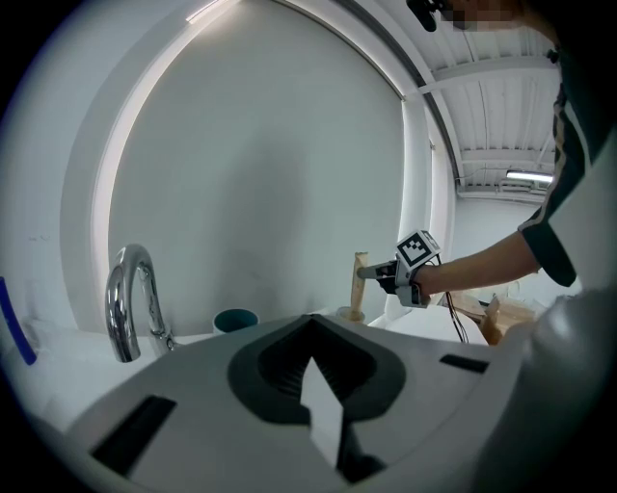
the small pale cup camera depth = 0.375 metres
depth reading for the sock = not in frame
